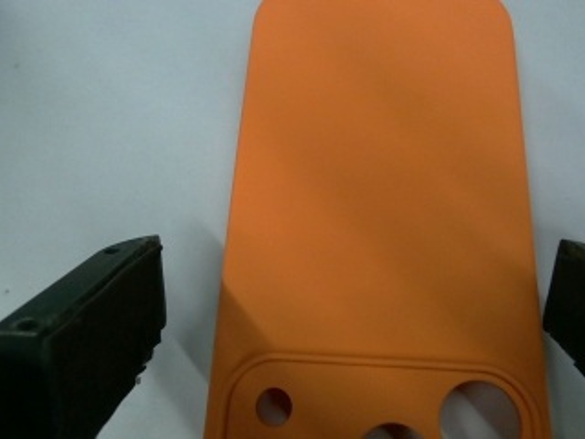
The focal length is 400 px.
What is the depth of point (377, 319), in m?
0.090
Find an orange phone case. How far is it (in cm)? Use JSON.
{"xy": [379, 183], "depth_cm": 10.0}
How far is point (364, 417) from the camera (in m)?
0.083
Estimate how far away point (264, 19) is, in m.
0.117
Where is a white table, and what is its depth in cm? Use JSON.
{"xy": [64, 119], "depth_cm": 12.4}
